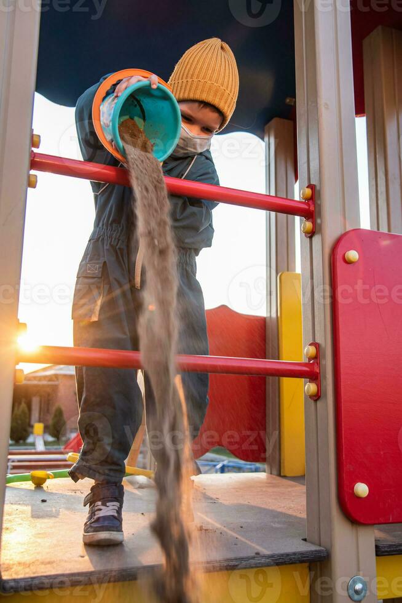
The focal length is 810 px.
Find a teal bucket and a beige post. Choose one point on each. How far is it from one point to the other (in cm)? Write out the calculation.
Teal bucket: at (145, 115), depth ≈ 166.9 cm
Beige post: at (276, 265), depth ≈ 293.3 cm
Difference in the image plane ≈ 46.5 cm
Depth difference = 293.3 − 166.9 = 126.4 cm
Distance = √(difference in the image plane² + depth difference²) = √(46.5² + 126.4²) = 134.7 cm
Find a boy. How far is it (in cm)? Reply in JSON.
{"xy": [125, 282], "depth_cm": 175.9}
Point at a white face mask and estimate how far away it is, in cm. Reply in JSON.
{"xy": [190, 143], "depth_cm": 189.3}
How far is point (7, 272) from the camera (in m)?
1.389
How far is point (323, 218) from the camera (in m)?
1.651
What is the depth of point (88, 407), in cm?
167.4
